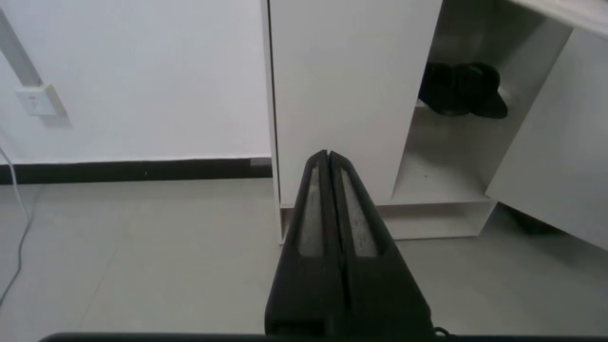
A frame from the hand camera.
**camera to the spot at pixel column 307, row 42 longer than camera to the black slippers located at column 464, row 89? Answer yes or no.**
No.

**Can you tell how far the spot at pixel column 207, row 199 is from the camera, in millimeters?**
880 millimeters.

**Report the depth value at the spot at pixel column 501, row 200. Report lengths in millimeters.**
673 millimeters.

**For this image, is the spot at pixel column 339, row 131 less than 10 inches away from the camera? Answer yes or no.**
No.

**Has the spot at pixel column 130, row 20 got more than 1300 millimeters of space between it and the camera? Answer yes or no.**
No.

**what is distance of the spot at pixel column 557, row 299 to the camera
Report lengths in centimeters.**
68.8 centimeters.

